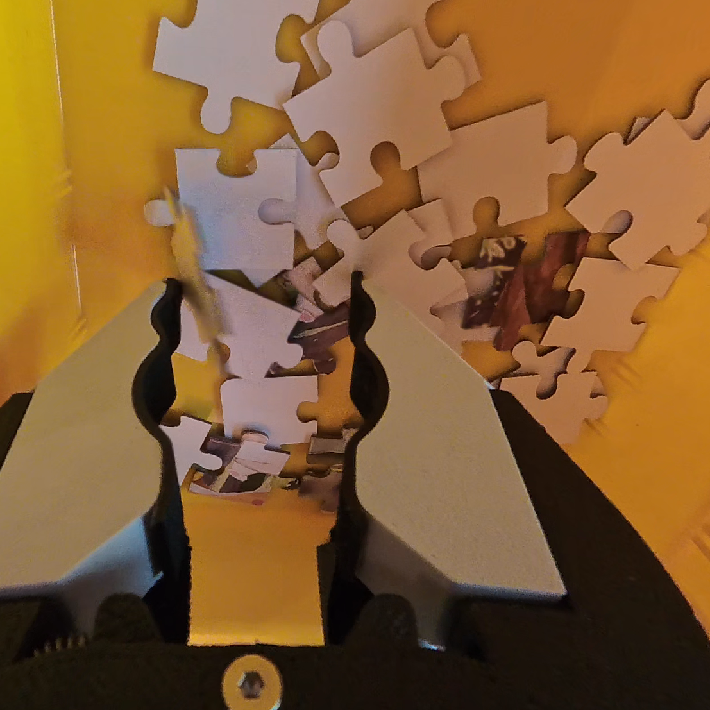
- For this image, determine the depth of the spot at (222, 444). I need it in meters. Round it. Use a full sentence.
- The distance from the camera to the spot at (222, 444) is 0.18 meters.
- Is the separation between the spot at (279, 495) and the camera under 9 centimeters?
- no
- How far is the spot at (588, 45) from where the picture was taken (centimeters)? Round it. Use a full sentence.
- In camera coordinates, the spot at (588, 45) has a depth of 13 centimeters.
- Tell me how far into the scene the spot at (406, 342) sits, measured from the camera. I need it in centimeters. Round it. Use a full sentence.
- The z-distance from the camera to the spot at (406, 342) is 11 centimeters.
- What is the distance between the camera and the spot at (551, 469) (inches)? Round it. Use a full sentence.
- The spot at (551, 469) is at a depth of 3 inches.
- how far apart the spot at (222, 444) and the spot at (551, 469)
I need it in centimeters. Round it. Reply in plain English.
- Straight-line distance, the spot at (222, 444) to the spot at (551, 469): 13 centimeters.
